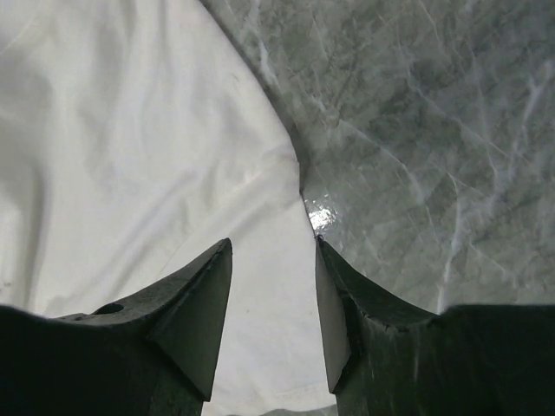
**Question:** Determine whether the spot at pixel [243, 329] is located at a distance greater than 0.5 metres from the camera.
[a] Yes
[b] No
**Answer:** b

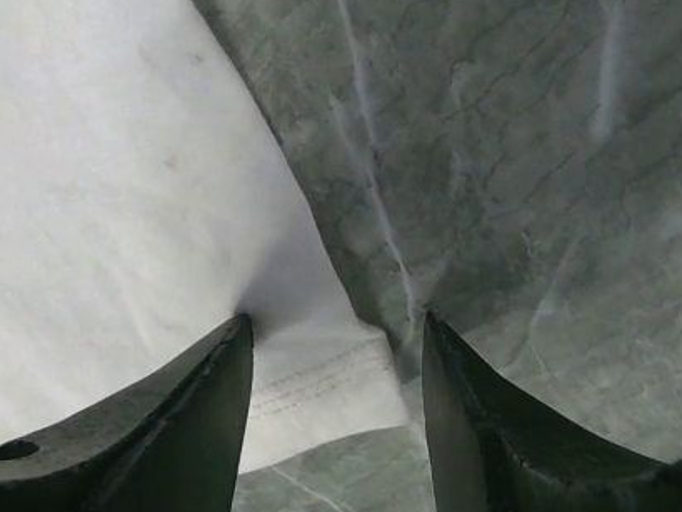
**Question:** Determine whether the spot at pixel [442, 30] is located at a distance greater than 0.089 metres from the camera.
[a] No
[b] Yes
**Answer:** b

